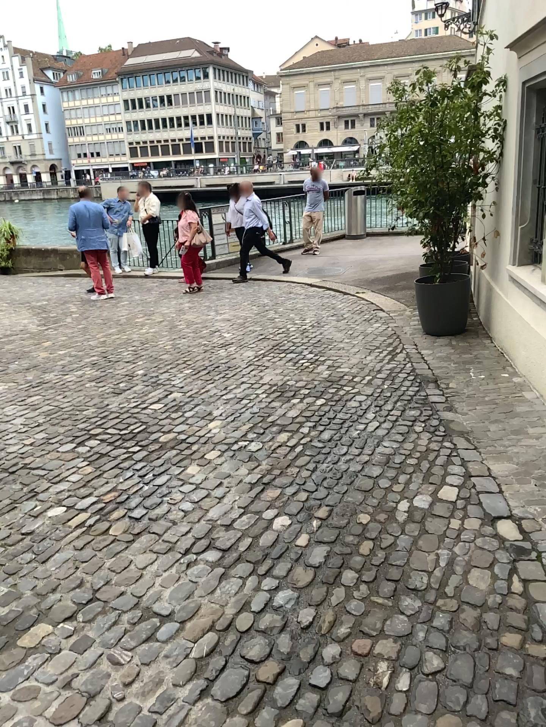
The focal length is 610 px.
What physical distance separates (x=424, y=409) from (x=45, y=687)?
9.64ft

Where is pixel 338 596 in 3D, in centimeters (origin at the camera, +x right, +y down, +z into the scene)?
(26, 94, 235)

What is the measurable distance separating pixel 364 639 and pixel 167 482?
151cm

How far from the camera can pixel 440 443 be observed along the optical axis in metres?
3.66

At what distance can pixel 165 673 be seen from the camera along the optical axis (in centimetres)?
202

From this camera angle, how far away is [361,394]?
177 inches

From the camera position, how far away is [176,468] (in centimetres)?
347

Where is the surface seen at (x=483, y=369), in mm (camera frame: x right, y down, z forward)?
(1716, 111, 4906)

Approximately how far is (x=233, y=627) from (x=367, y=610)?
502mm

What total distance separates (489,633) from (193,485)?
167 cm

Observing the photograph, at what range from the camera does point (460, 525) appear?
2.79 metres

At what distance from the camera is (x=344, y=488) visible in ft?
10.4

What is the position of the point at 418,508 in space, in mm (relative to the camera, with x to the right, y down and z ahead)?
(714, 747, 2955)

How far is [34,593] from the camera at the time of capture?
2445mm

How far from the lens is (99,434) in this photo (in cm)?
400

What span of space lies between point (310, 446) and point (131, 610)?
1.63m

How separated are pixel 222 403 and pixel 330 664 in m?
2.56

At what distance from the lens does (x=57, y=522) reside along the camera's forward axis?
2969 millimetres
